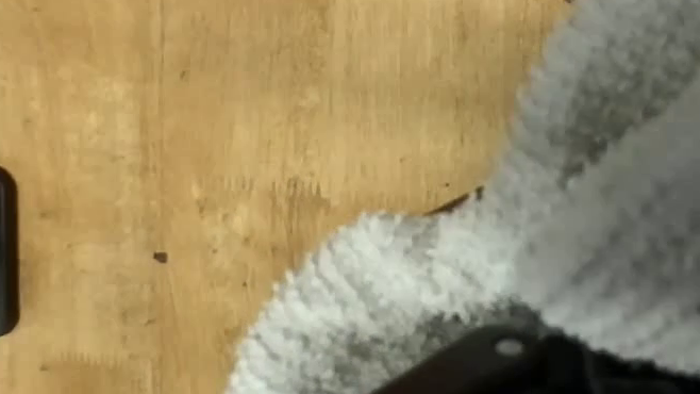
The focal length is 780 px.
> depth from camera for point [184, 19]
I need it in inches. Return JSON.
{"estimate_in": 13}
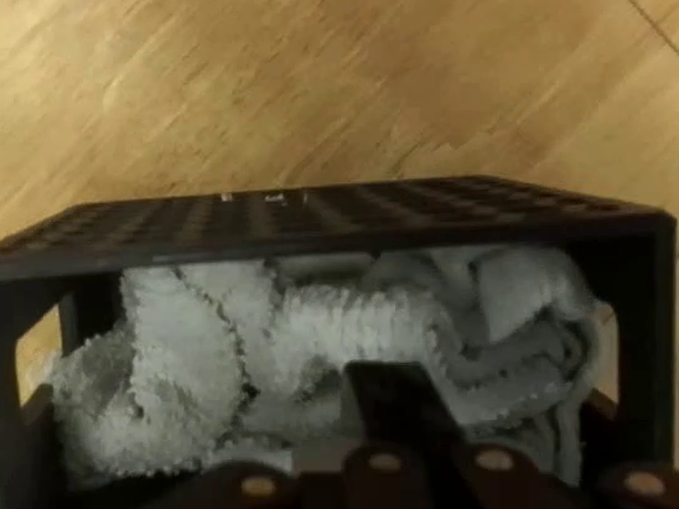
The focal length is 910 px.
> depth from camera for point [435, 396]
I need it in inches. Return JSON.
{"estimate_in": 6}
